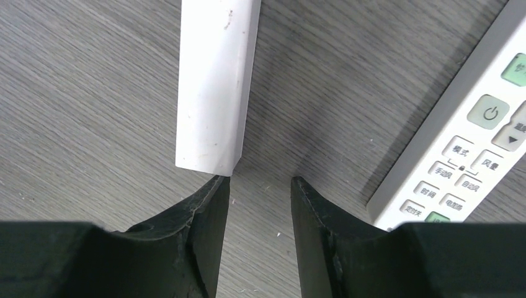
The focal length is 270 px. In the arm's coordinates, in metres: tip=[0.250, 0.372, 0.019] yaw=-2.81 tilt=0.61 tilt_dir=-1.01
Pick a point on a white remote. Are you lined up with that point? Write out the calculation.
White remote: at (466, 147)
Spot straight below the gripper: (260, 176)
Offset right in the image ≈ 0.093 m
Offset up in the image ≈ 0.027 m
Image right, in the arm's axes = (cos(yaw), sin(yaw)) = (cos(-2.81), sin(-2.81)) = (-0.946, -0.326)
Image up, in the arm's axes = (-sin(yaw), cos(yaw)) = (0.326, -0.946)
Move = offset right × image right + offset up × image up = 0.093 × (-0.946, -0.326) + 0.027 × (0.326, -0.946) = (-0.079, -0.056) m
New position = tip + move = (0.250, 0.372) + (-0.079, -0.056) = (0.171, 0.316) m
Length of the move = √((-0.079)² + (-0.056)²) = 0.097 m
Lined up (within 0.02 m)? 0.097 ≥ 0.02, so no
